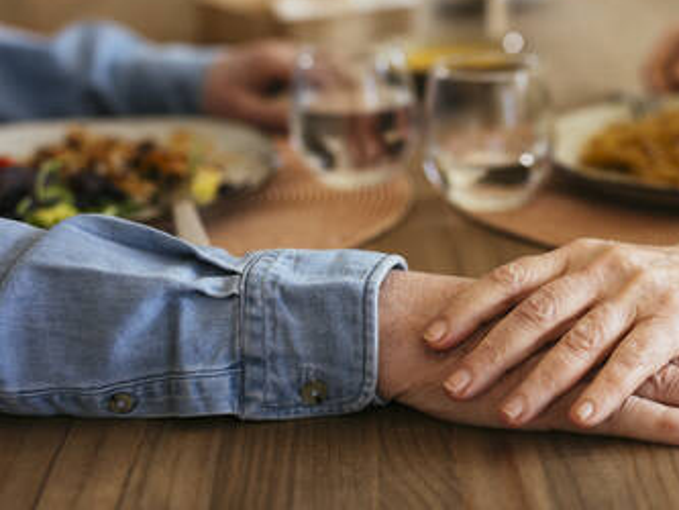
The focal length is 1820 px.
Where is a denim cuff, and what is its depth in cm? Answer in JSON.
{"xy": [310, 333], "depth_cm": 100.5}
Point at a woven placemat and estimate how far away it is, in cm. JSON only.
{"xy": [661, 223], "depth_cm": 119.9}
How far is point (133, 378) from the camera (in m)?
0.996
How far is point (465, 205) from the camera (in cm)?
123.9
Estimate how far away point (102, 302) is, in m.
1.005
